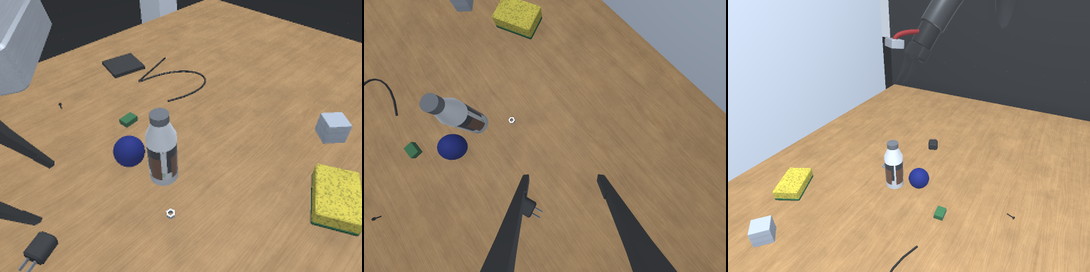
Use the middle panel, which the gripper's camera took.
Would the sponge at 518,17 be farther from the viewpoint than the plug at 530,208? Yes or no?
Yes
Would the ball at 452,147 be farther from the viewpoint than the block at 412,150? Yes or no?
No
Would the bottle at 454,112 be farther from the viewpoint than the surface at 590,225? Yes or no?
No
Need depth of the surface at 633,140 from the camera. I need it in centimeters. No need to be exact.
Approximately 32 centimeters
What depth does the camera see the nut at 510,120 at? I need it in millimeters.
Approximately 342 millimeters
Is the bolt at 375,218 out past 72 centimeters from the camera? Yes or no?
No
